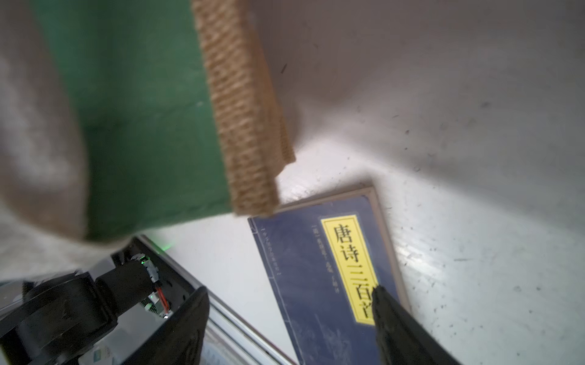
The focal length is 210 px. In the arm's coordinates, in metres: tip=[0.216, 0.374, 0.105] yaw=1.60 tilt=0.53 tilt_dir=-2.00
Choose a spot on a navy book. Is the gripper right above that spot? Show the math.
Navy book: at (324, 244)
Going straight down, the gripper lands at: (338, 227)
Error right in the image ≈ -0.013 m
Error up in the image ≈ -0.019 m
Image right, in the arm's axes = (cos(yaw), sin(yaw)) = (cos(1.60), sin(1.60)) = (-0.029, 1.000)
Image up, in the arm's axes = (-sin(yaw), cos(yaw)) = (-1.000, -0.029)
Move = error right * image right + error up * image up = -0.013 * (-0.029, 1.000) + (-0.019) * (-1.000, -0.029) = (0.019, -0.012) m
Target = tip + move = (0.216, 0.374) + (0.019, -0.012) = (0.235, 0.362) m
Distance to move = sqrt(0.019^2 + (-0.012)^2) = 0.022 m
Lined up (within 0.02 m)? 0.022 >= 0.02, so no
